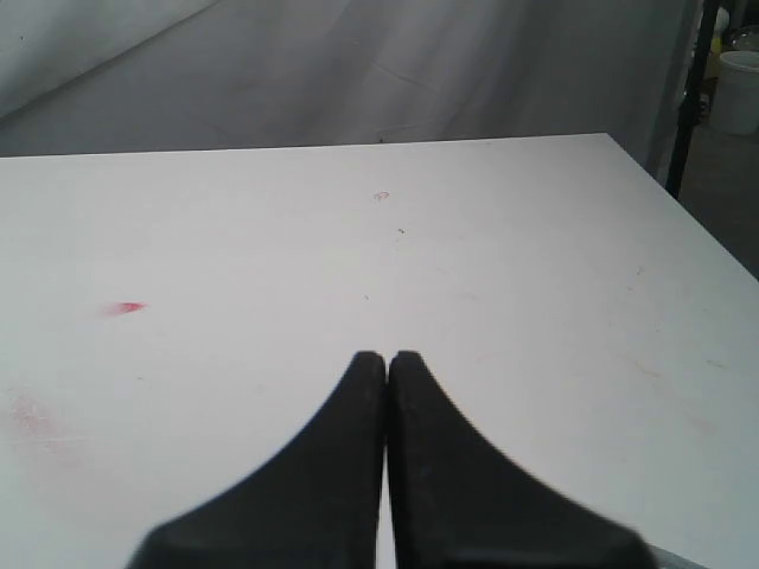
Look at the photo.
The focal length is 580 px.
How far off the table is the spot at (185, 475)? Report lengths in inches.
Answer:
It's 0.0 in up.
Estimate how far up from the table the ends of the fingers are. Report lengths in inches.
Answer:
I'd estimate 6.7 in.
